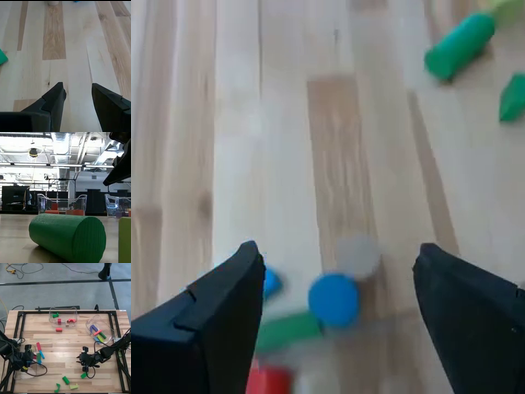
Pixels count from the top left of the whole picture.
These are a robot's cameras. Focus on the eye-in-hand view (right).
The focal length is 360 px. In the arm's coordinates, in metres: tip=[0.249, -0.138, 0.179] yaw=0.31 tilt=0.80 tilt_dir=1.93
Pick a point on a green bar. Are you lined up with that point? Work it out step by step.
Green bar: pixel (284, 327)
Spot straight below the gripper: (332, 313)
Error right in the picture ≈ -0.033 m
Error up in the picture ≈ -0.003 m
Picture right, in the arm's axes = (cos(yaw), sin(yaw)) = (cos(0.31), sin(0.31)) = (0.952, 0.305)
Picture up, in the arm's axes = (-sin(yaw), cos(yaw)) = (-0.305, 0.952)
Move = error right × picture right + error up × picture up = -0.033 × (0.952, 0.305) + (-0.003) × (-0.305, 0.952) = (-0.031, -0.013) m
Goal = tip + move = (0.249, -0.138) + (-0.031, -0.013) = (0.218, -0.151) m
Distance to move = √((-0.031)² + (-0.013)²) = 0.034 m
Lined up (within 0.02 m)? 0.034 ≥ 0.02, so no
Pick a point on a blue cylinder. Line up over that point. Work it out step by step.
Blue cylinder: pixel (334, 298)
Spot straight below the gripper: (332, 313)
Error right in the picture ≈ 0.001 m
Error up in the picture ≈ 0.008 m
Picture right, in the arm's axes = (cos(yaw), sin(yaw)) = (cos(0.31), sin(0.31)) = (0.952, 0.305)
Picture up, in the arm's axes = (-sin(yaw), cos(yaw)) = (-0.305, 0.952)
Move = error right × picture right + error up × picture up = 0.001 × (0.952, 0.305) + 0.008 × (-0.305, 0.952) = (-0.001, 0.008) m
Goal = tip + move = (0.249, -0.138) + (-0.001, 0.008) = (0.248, -0.130) m
Distance to move = √((-0.001)² + 0.008²) = 0.008 m
Lined up already (within 0.02 m)? 0.008 < 0.02, so yes
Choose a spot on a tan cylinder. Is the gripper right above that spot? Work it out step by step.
Tan cylinder: pixel (359, 257)
Spot straight below the gripper: (332, 313)
Error right in the picture ≈ 0.017 m
Error up in the picture ≈ 0.032 m
Picture right, in the arm's axes = (cos(yaw), sin(yaw)) = (cos(0.31), sin(0.31)) = (0.952, 0.305)
Picture up, in the arm's axes = (-sin(yaw), cos(yaw)) = (-0.305, 0.952)
Move = error right × picture right + error up × picture up = 0.017 × (0.952, 0.305) + 0.032 × (-0.305, 0.952) = (0.006, 0.036) m
Goal = tip + move = (0.249, -0.138) + (0.006, 0.036) = (0.255, -0.102) m
Distance to move = √(0.006² + 0.036²) = 0.036 m
Lined up (within 0.02 m)? 0.036 ≥ 0.02, so no
